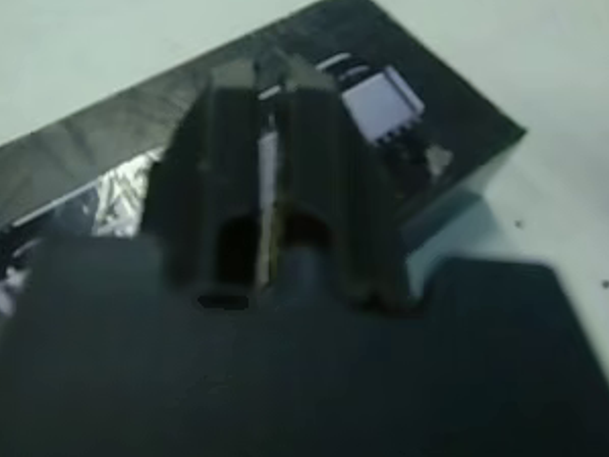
farthest of the point at (599, 27) and the point at (483, 217) = point at (599, 27)
further back: the point at (163, 411) or the point at (563, 211) = point at (563, 211)
the point at (123, 64) distance from viewpoint (cm) = 12.8
